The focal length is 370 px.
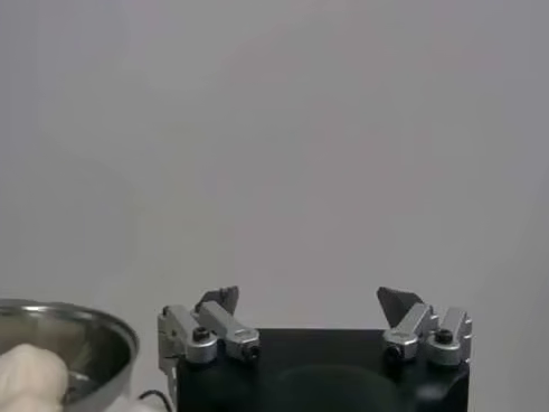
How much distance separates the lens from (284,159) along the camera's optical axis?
0.562 m

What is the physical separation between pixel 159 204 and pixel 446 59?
49.9 centimetres

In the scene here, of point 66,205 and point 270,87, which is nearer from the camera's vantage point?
point 270,87

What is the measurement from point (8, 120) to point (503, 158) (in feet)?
2.823

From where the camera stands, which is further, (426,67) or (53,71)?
(53,71)

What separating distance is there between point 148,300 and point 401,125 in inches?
19.36

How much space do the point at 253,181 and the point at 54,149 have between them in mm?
396

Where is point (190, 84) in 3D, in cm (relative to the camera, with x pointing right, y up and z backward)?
(-13.6, 19.7, -60.3)

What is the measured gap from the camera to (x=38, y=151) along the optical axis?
701mm

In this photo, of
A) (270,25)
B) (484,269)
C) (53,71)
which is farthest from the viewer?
(53,71)

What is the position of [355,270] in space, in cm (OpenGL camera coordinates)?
(11.6, -9.3, -52.2)

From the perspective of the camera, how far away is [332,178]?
1.772ft

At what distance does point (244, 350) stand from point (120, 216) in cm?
56.6

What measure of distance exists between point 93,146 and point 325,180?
42.4cm

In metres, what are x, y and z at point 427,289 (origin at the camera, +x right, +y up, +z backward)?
(0.216, -0.117, -0.504)

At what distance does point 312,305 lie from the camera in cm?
53.7

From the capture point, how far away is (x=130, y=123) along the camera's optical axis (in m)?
0.645

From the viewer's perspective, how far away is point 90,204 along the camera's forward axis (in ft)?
2.182

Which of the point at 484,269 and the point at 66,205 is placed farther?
the point at 66,205

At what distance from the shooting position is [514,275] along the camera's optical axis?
49.5cm

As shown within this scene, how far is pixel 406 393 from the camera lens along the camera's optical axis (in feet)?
0.414

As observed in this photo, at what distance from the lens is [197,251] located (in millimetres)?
597

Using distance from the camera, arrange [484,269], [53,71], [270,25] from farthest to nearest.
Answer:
[53,71] > [270,25] > [484,269]
